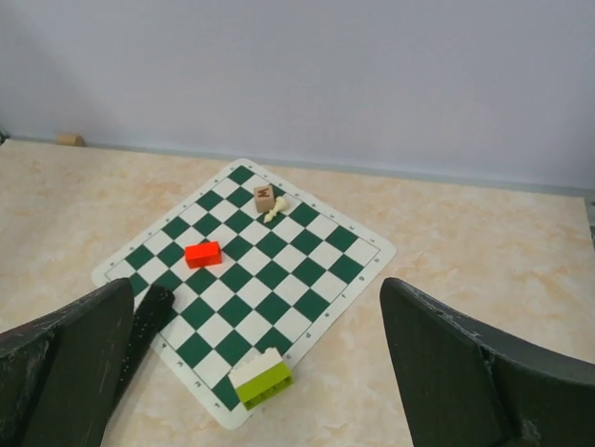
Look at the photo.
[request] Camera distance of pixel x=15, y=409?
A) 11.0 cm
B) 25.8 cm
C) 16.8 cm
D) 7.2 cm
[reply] D) 7.2 cm
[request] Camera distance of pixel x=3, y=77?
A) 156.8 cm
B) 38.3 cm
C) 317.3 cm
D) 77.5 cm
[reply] D) 77.5 cm
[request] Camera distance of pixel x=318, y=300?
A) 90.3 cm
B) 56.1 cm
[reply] B) 56.1 cm
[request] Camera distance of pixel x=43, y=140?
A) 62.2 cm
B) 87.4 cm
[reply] B) 87.4 cm
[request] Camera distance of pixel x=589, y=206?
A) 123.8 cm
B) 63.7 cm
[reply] B) 63.7 cm
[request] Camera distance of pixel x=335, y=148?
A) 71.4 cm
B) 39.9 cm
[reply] A) 71.4 cm
